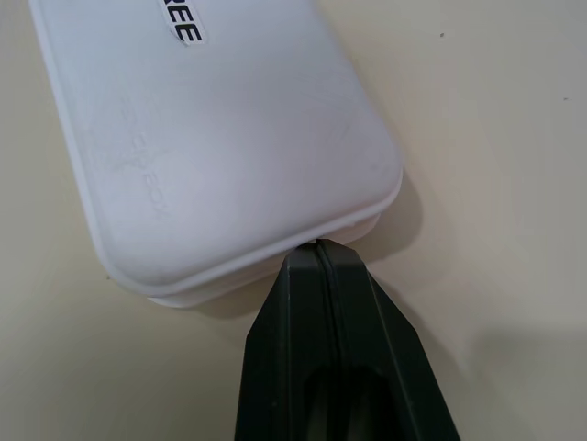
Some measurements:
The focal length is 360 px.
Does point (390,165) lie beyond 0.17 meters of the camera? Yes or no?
no
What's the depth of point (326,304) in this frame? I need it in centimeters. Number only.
6.7
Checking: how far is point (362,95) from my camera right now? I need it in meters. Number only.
0.103
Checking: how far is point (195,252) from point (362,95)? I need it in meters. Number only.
0.064
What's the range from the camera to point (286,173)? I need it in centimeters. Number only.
8.8
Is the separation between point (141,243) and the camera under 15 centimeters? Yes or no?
yes
